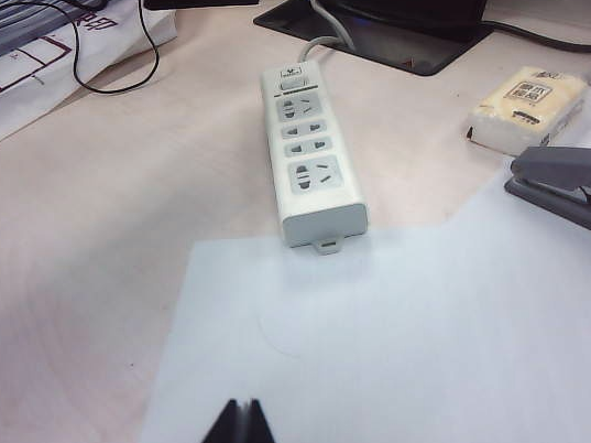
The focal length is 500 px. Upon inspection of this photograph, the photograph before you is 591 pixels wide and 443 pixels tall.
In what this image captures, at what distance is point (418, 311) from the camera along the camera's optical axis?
289 millimetres

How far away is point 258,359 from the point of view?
283mm

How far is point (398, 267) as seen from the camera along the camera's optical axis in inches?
12.32

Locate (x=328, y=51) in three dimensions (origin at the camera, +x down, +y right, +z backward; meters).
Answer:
(-0.182, 0.035, -0.534)

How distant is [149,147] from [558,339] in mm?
356

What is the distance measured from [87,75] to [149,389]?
40.2 centimetres

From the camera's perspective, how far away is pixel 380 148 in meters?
0.40

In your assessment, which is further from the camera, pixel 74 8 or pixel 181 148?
pixel 74 8

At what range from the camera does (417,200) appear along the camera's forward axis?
1.158 feet

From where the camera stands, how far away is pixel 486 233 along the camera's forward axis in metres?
0.32

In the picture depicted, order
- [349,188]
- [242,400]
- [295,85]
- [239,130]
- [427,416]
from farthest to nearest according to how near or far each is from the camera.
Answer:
[239,130], [295,85], [349,188], [242,400], [427,416]

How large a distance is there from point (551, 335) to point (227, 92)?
368 mm

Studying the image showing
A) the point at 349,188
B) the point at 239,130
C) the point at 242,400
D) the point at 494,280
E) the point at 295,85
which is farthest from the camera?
the point at 239,130

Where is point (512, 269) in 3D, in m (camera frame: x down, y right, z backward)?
(0.028, 0.128, -0.299)

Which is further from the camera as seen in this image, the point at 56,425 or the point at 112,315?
the point at 112,315

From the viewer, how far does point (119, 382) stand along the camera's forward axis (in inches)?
11.26

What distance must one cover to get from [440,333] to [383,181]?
0.436 feet

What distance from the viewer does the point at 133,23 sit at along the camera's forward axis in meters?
0.59

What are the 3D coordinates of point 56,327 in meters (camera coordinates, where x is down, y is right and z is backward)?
(0.068, -0.153, -0.322)

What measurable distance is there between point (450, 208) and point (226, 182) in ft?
0.57

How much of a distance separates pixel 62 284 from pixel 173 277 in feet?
0.27

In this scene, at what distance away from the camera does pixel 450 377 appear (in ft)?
0.85

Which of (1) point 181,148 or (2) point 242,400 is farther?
(1) point 181,148
